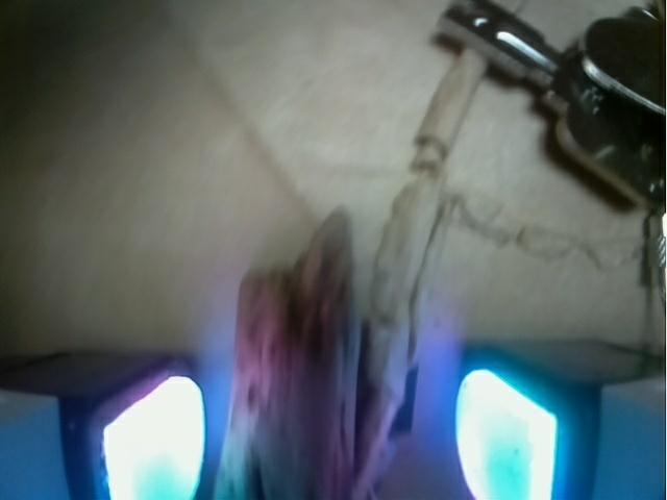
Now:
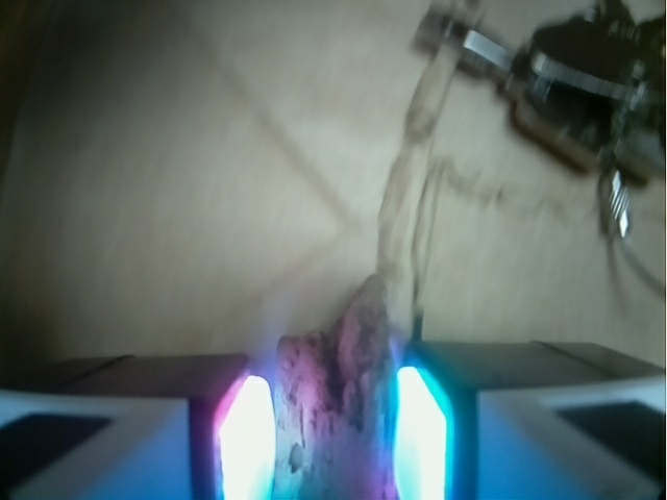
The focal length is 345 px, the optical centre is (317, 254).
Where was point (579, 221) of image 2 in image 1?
[618, 266]
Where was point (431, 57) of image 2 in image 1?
[455, 57]
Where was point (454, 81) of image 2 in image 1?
[481, 89]
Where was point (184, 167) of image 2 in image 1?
[164, 190]
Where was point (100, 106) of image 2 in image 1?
[72, 118]
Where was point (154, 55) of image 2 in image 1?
[126, 57]
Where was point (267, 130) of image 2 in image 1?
[254, 149]
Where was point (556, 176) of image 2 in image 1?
[596, 211]
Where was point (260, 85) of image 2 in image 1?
[245, 94]
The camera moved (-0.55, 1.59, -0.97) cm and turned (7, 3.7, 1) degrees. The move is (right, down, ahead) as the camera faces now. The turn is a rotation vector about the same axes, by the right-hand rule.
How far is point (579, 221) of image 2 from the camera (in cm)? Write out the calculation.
In image 1: (618, 266)
Lens distortion: too large to triangulate
Depth ≈ 7.2 cm
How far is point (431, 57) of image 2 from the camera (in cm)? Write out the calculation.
In image 1: (455, 57)
Lens distortion: too large to triangulate
Depth ≈ 7.4 cm
